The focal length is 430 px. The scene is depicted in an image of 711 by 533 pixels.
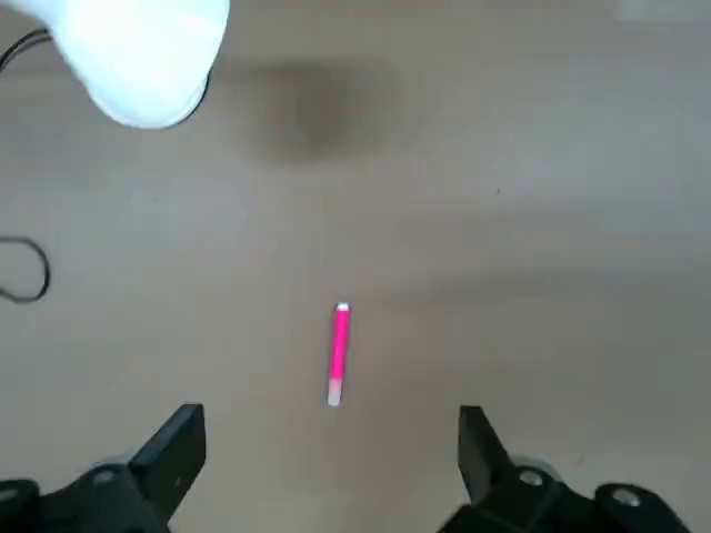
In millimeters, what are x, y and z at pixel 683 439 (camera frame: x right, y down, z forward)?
(460, 235, 603)

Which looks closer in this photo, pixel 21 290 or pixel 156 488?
pixel 156 488

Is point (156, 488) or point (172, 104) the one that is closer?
point (156, 488)

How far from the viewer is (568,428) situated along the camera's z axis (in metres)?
0.589

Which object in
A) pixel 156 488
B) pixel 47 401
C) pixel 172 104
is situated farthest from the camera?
pixel 47 401

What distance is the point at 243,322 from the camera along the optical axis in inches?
21.35

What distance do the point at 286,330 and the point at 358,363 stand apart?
0.335 feet

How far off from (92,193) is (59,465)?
1.157 feet

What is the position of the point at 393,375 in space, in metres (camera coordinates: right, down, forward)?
(0.047, 0.135, 0.563)

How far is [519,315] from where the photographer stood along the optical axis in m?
0.564

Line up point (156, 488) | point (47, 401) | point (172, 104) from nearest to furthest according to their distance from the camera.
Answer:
point (156, 488) → point (172, 104) → point (47, 401)

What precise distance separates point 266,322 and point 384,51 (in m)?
0.360

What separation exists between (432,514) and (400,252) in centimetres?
36.8

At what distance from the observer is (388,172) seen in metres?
0.530

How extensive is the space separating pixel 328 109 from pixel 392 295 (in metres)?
0.242

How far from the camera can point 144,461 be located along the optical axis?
10.7 cm

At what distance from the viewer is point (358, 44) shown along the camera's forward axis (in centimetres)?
50.8

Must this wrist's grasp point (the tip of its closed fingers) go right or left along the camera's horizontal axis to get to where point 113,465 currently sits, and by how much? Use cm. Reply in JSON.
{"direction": "left", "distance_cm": 5.0}

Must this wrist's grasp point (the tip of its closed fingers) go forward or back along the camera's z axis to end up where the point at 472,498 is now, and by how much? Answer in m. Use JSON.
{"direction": "back", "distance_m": 0.036}

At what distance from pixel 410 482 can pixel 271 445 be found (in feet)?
0.640

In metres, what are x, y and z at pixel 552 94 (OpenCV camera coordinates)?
(0.242, -0.220, 0.530)

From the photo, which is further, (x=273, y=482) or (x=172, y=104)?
(x=273, y=482)

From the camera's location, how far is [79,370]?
0.537m

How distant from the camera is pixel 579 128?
537 mm

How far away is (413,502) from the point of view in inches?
23.17

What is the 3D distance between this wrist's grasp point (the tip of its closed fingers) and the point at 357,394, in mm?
421

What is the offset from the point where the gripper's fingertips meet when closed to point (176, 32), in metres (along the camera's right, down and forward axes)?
(-0.089, -0.180, 0.073)
